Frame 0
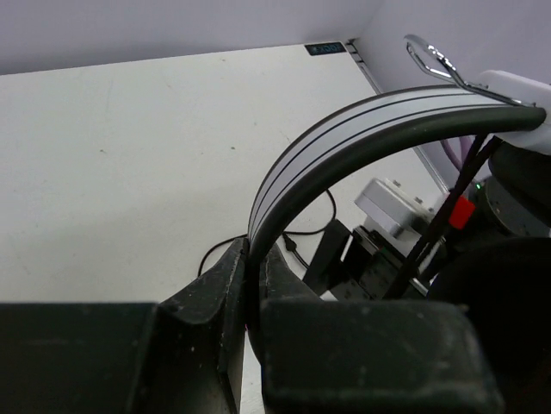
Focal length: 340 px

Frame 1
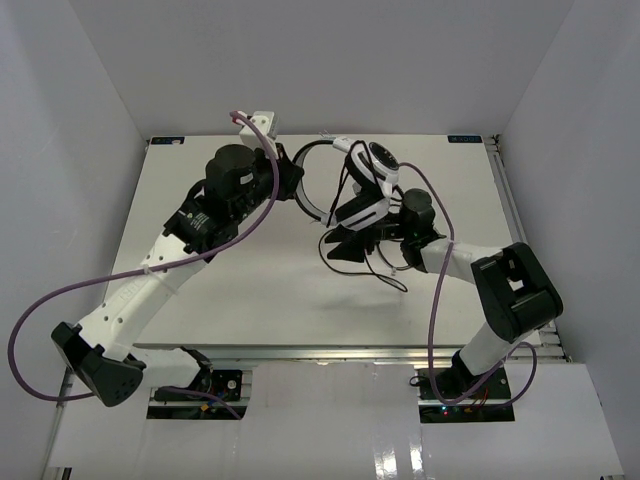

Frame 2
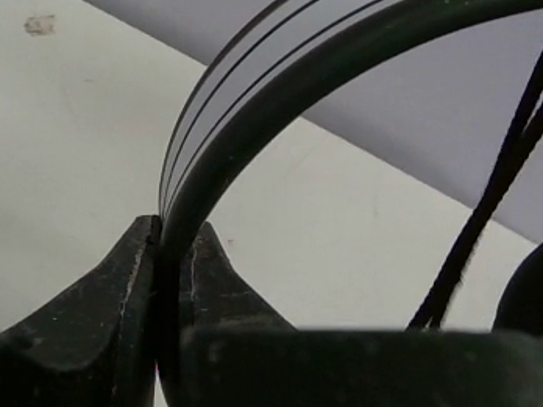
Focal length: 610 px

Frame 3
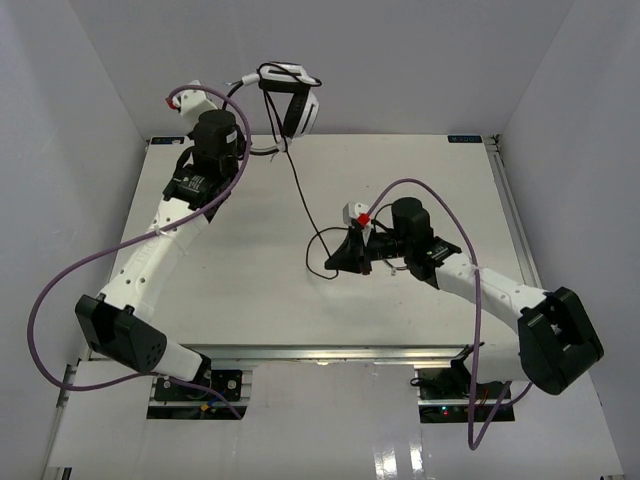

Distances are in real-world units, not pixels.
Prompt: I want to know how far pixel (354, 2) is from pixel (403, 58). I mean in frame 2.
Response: 18.5 inches

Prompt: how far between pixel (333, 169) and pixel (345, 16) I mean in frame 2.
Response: 21.4 inches

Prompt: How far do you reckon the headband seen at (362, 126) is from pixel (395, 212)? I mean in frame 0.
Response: 5.4 inches

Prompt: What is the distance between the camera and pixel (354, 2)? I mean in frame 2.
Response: 4.4 inches

